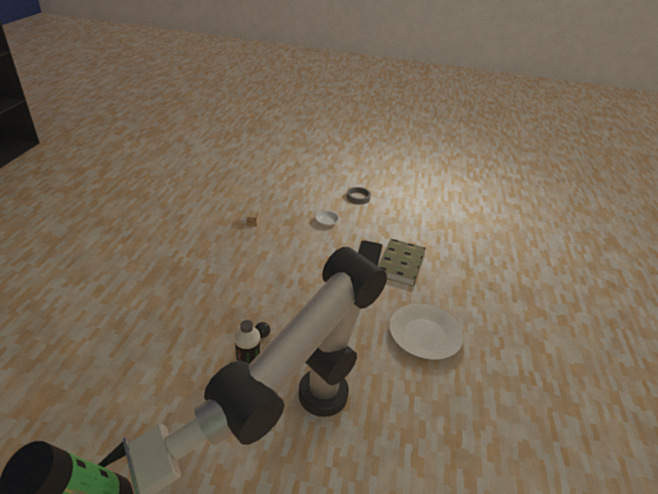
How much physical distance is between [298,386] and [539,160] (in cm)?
169.2

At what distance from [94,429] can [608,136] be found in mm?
2646

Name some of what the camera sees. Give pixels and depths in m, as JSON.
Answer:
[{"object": "ball", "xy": [263, 329], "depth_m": 1.248}, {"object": "bowl", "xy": [327, 218], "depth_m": 1.730}, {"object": "book", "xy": [402, 261], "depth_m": 1.531}, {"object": "block", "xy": [252, 218], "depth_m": 1.647}]

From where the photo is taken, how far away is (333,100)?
264.4cm

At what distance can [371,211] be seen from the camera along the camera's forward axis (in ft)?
5.89

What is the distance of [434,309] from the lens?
1.38m

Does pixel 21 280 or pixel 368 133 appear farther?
pixel 368 133

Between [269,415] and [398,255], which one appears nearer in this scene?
[269,415]

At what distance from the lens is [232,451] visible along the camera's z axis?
102.2 centimetres

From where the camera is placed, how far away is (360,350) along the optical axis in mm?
1265

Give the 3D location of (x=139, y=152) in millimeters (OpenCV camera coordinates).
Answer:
(-796, -396, 2026)

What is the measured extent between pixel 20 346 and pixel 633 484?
4.749 feet

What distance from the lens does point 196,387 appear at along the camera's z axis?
1.14m

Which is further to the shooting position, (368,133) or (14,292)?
(368,133)

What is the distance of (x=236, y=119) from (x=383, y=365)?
1571 millimetres

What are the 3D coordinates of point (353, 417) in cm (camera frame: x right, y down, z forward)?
(5.6, 39.0, 110.7)

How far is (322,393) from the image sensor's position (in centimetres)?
108.7

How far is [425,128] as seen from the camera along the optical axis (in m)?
2.44
